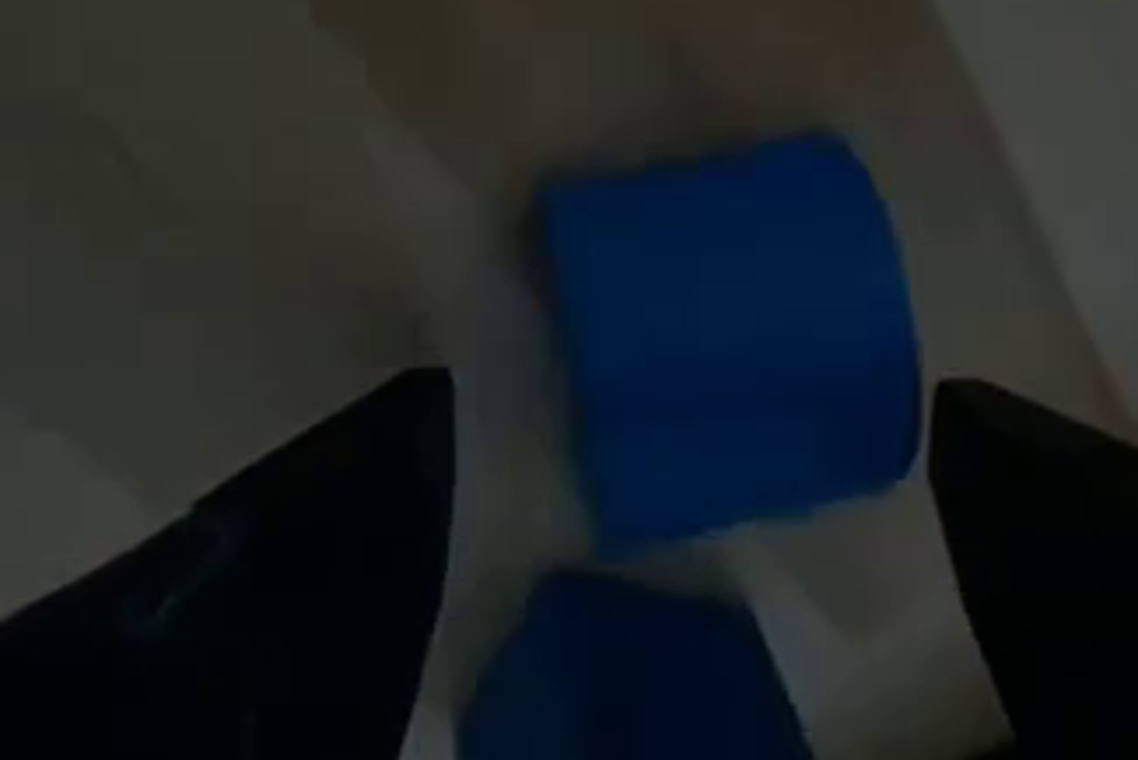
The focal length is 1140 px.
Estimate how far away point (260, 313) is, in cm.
11.1
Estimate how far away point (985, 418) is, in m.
0.094
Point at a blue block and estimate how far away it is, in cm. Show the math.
Pixel: (723, 260)
Endpoints: (700, 162), (767, 516)
Size in the image = sqrt((767 - 700)^2 + (516 - 162)^2) = 360 px
Physical size ≈ 3.5 cm
Distance from the camera = focal length * physical size / size in the image = 1140 * 3.5 / 360 = 11.1 cm
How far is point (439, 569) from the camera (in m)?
0.098
